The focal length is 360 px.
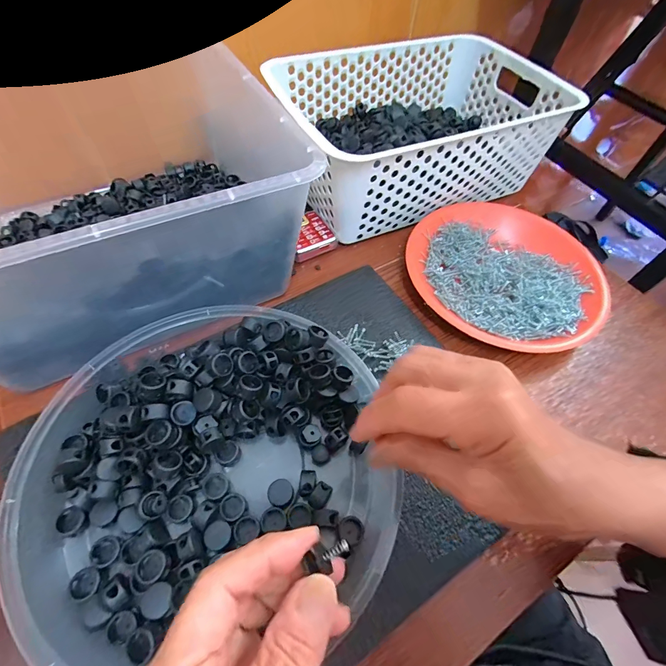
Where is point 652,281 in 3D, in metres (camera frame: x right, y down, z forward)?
(0.492, -0.079, 0.548)

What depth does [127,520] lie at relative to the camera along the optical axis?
224mm

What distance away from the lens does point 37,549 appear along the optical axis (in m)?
0.207

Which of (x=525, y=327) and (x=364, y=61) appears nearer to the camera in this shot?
(x=525, y=327)

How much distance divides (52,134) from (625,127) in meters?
1.604

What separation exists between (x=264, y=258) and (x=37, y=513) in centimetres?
22.4

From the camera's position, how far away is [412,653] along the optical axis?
0.250 metres

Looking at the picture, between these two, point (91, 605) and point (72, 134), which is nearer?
point (91, 605)

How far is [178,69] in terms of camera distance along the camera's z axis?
39.6 centimetres

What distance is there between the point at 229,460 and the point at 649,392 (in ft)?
1.224

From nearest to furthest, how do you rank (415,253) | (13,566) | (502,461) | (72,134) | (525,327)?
(502,461) → (13,566) → (525,327) → (415,253) → (72,134)

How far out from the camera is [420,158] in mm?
327

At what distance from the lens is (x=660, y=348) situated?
348mm

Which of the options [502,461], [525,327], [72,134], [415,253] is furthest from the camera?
[72,134]

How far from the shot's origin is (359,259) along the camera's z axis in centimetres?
39.4

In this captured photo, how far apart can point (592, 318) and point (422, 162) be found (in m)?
0.214

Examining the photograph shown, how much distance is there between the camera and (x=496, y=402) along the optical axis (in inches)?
5.95

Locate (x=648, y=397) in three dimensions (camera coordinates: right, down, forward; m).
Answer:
(0.287, 0.058, 0.324)

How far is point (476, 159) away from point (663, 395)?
0.283m

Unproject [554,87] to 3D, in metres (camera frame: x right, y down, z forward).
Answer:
(0.247, -0.273, 0.396)

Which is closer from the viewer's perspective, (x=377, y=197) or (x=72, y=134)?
(x=377, y=197)

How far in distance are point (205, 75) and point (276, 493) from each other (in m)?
0.440

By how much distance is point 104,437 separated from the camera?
0.768ft
